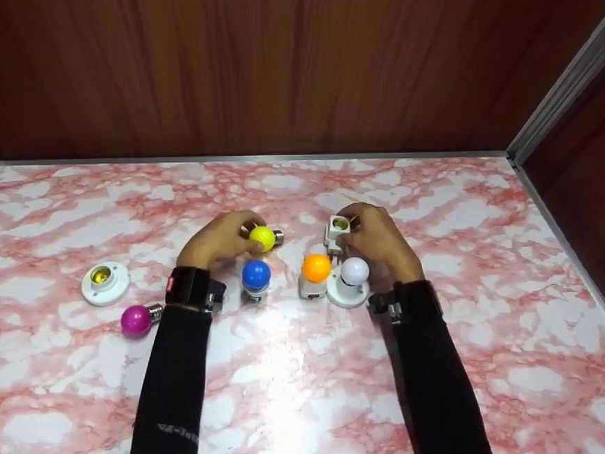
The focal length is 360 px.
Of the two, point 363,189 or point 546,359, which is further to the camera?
point 363,189

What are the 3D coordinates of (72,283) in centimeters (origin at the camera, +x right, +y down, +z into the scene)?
(-38.0, 9.2, 58.4)

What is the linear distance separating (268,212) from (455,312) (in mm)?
375

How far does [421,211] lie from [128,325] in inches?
22.58

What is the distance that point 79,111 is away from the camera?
67.9 cm

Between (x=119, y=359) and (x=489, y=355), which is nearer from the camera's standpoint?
(x=119, y=359)

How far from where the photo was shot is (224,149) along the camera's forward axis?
31.63 inches

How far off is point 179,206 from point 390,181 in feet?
1.45

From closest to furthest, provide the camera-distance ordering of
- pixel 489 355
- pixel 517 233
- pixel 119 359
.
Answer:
pixel 119 359
pixel 489 355
pixel 517 233

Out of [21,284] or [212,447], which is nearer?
[212,447]

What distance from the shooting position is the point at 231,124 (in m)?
0.76

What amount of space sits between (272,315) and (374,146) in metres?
0.48

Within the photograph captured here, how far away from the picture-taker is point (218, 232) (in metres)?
0.54

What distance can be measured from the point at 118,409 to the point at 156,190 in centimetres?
39.3

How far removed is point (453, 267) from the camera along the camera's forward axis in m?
0.68

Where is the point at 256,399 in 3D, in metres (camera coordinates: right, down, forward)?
(-0.067, 0.244, 0.518)

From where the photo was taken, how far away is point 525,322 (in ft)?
2.09

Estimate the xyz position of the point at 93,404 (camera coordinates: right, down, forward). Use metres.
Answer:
(-0.288, 0.243, 0.489)

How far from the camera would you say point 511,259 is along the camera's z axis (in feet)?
2.33

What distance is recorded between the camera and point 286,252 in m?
0.66

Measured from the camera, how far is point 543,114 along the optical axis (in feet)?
2.70

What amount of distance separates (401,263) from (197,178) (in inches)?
17.33

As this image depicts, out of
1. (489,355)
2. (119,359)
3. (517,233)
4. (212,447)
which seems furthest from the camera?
(517,233)
